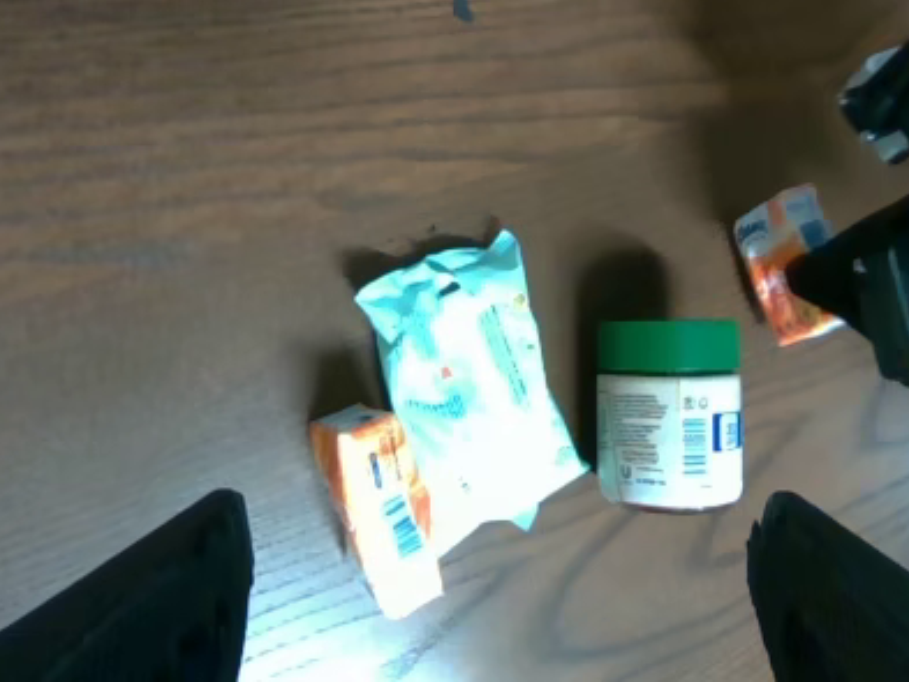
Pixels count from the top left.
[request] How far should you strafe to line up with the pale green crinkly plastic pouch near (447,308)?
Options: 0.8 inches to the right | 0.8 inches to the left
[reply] 0.8 inches to the left
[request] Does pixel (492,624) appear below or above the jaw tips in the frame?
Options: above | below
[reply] below
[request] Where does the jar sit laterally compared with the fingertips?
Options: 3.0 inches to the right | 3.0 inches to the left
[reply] 3.0 inches to the right
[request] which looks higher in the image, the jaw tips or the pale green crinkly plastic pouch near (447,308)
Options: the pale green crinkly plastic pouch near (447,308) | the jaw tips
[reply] the pale green crinkly plastic pouch near (447,308)
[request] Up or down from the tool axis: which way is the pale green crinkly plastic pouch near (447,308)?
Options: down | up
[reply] down
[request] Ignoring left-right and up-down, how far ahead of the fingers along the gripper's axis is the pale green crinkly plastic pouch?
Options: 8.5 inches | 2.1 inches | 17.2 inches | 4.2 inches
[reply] 8.5 inches
